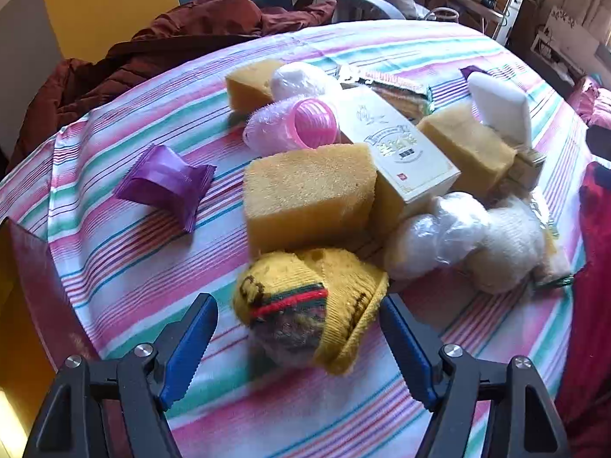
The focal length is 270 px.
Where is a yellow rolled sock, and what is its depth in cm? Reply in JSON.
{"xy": [304, 311], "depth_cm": 10.1}
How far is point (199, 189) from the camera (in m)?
0.172
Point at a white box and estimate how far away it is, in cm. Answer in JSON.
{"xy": [399, 142], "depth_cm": 14.5}
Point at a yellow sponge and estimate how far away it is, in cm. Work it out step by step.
Location: (309, 194)
Edge pixels: (244, 209), (374, 187)
Apparent span = sqrt((374 - 244)^2 + (209 - 187)^2) = 132 px
Real span: about 6.4 cm
Depth = focal length * real span / apparent span = 270 * 6.4 / 132 = 13.1 cm
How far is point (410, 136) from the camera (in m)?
0.149
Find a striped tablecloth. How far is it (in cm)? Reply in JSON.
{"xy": [140, 268], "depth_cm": 15.5}
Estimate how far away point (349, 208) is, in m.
0.127
